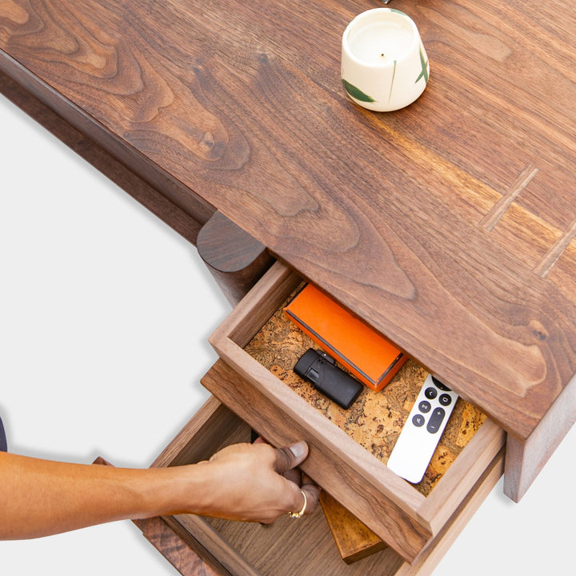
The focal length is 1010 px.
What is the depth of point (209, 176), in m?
1.07
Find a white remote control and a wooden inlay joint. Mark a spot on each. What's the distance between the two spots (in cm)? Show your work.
White remote control: pixel (422, 430), depth: about 102.5 cm
Wooden inlay joint: pixel (509, 197), depth: about 99.8 cm
Difference across the image: about 24.9 cm
Depth difference = 102.5 - 99.8 = 2.7 cm
Straight-line distance = sqrt(difference across the image^2 + depth difference^2) = sqrt(24.9^2 + 2.7^2) = 25.0 cm
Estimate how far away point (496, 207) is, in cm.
99.6
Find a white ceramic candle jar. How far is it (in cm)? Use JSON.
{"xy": [383, 60], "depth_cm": 99.9}
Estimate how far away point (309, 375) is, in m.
1.06
